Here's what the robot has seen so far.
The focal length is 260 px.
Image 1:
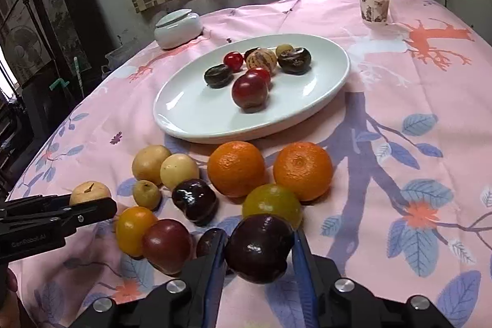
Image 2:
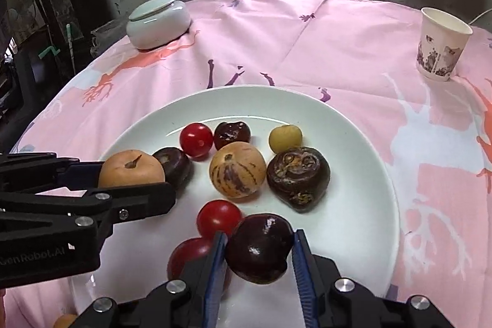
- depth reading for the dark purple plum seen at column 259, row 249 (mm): 102
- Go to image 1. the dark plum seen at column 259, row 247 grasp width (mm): 28
